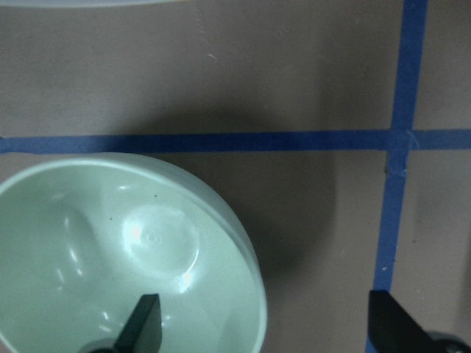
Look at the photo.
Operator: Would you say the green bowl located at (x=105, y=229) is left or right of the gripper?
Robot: Relative to my fingers, the green bowl located at (x=105, y=229) is on my left.
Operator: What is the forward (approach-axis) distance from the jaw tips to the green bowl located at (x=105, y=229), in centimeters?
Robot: Projected onto the approach axis, the distance from the fingertips to the green bowl located at (x=105, y=229) comes to 3.5 cm.
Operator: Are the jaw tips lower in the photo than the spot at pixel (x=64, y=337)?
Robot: No.
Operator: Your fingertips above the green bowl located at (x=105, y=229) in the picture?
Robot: No.
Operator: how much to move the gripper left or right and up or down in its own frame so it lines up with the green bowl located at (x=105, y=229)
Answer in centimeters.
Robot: To line the gripper up with the green bowl located at (x=105, y=229) in its own frame, it should move 8.7 cm left and 2.4 cm up.
